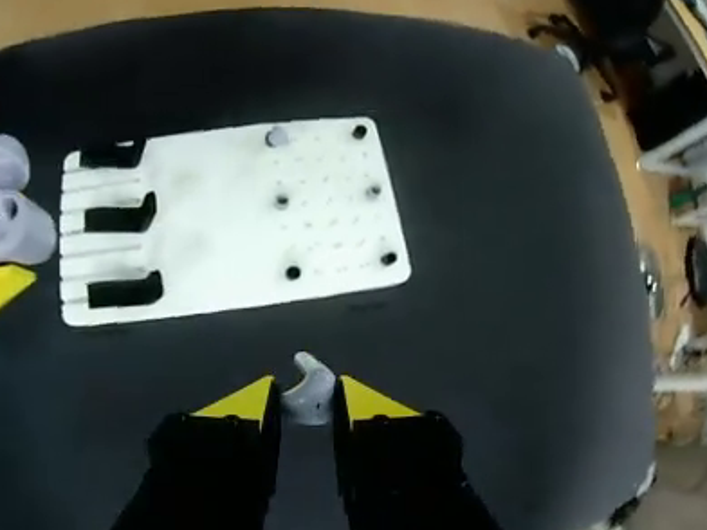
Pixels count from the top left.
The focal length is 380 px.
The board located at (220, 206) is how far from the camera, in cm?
About 29.8 centimeters.
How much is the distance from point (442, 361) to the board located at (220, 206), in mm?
Around 231 millimeters.
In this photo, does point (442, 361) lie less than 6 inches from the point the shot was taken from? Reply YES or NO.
NO
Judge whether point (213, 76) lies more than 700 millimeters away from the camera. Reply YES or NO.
NO
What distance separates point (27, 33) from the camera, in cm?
That's 96.9 centimeters.
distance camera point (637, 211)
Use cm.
Roughly 152.1 centimeters from the viewpoint.
